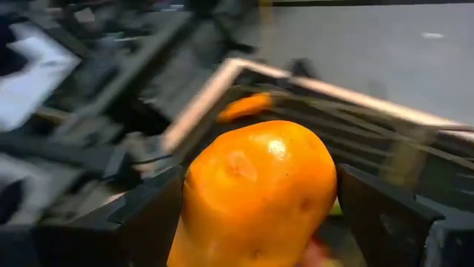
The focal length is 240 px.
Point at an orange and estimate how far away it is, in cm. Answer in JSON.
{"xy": [255, 194], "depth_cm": 8.6}
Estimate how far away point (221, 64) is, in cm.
254.7
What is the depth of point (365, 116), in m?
0.365
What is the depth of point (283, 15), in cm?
236.3
